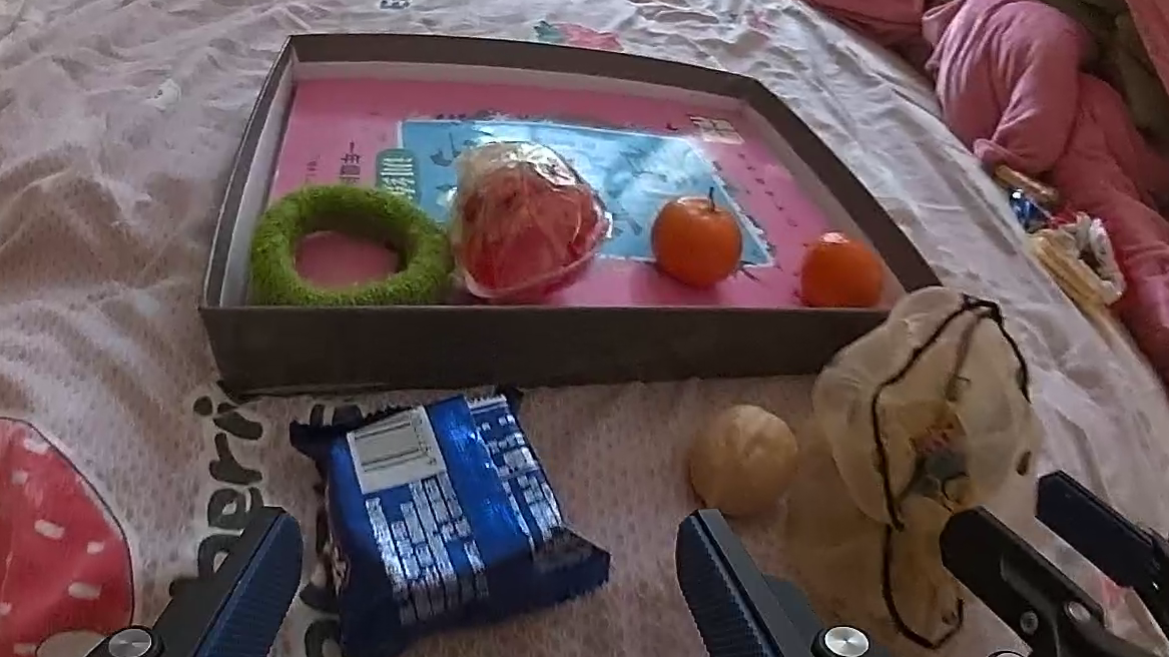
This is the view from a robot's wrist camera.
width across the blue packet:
5.5 centimetres.
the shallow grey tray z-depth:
25.6 centimetres.
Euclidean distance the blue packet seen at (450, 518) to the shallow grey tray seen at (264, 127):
20.6 centimetres.
